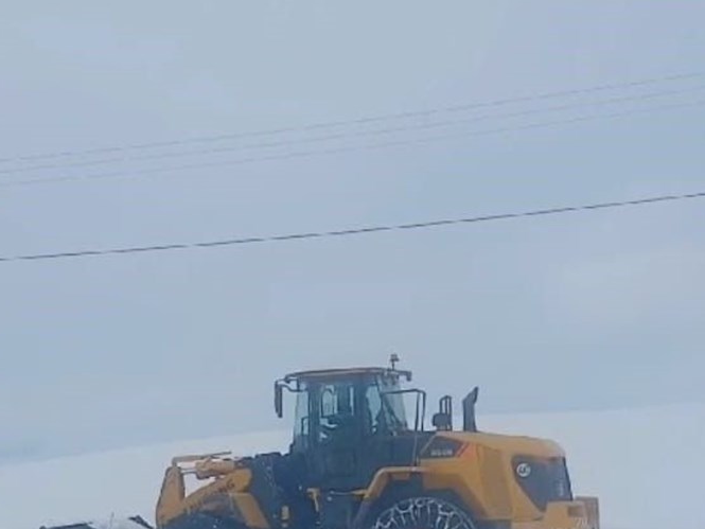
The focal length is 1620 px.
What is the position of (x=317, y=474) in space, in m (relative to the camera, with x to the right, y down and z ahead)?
(-0.42, 2.53, 19.51)

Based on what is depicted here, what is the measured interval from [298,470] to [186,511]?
145 centimetres

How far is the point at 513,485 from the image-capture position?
61.6ft

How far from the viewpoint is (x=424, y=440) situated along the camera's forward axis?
63.2ft

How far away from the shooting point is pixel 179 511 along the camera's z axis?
781 inches

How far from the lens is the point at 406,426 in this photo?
19894 millimetres

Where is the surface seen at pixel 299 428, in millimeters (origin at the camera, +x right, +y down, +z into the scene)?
(-648, 2009, 19770)

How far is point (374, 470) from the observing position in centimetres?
1928

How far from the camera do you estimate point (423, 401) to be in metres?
20.2

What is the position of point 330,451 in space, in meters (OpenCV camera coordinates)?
(-0.27, 2.25, 19.47)

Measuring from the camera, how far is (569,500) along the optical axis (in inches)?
768

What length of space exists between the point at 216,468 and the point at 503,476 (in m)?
3.72

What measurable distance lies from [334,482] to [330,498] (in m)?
0.22

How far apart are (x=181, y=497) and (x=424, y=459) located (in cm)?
317

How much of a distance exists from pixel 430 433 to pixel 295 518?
195 centimetres

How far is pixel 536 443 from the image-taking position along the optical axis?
19.8 m

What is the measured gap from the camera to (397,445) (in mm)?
19345

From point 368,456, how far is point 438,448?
0.87 metres
